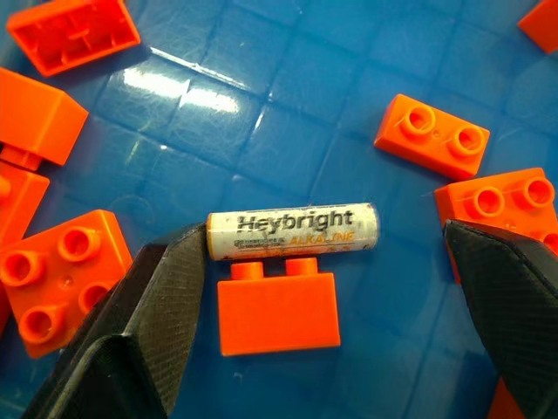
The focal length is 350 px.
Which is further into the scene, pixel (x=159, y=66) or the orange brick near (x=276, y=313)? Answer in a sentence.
Comparing pixel (x=159, y=66) with the orange brick near (x=276, y=313), the object at greater depth is pixel (x=159, y=66).
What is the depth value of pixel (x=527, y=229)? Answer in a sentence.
Looking through the camera, pixel (x=527, y=229) is about 10.2 cm away.
